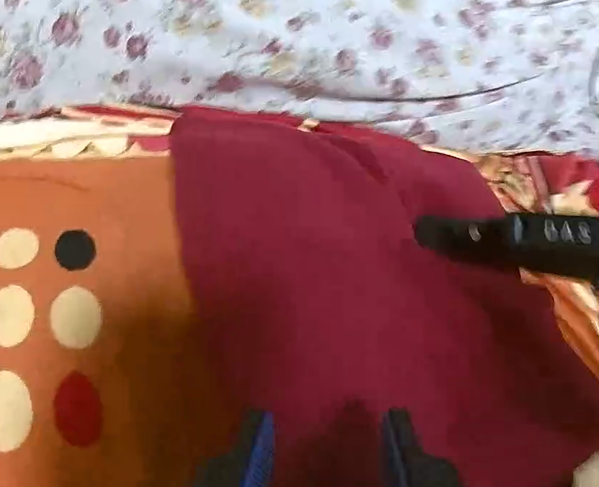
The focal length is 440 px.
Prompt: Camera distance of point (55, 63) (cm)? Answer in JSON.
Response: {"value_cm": 31.9}

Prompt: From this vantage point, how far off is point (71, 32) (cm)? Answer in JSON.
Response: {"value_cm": 31.4}

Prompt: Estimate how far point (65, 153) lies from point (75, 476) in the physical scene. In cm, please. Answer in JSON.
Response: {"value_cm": 24.9}

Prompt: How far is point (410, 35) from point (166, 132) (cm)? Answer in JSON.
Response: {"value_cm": 28.2}

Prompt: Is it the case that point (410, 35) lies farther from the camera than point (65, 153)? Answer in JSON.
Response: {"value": true}

